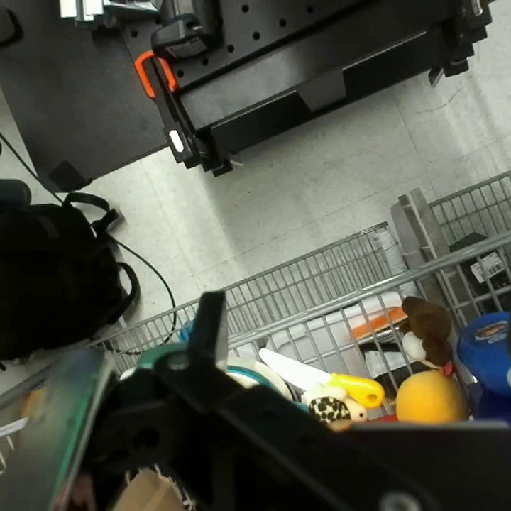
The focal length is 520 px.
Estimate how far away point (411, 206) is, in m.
1.01
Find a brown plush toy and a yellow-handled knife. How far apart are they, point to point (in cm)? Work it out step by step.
Brown plush toy: at (424, 328), depth ≈ 47.1 cm
Yellow-handled knife: at (304, 377), depth ≈ 52.1 cm
Gap across the image ≈ 11.9 cm
Depth gap = 52.1 - 47.1 = 5.0 cm
Total distance = sqrt(gap across the image^2 + depth gap^2) = sqrt(11.9^2 + 5.0^2) = 12.9 cm
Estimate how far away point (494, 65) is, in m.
1.12
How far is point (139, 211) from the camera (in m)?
1.31
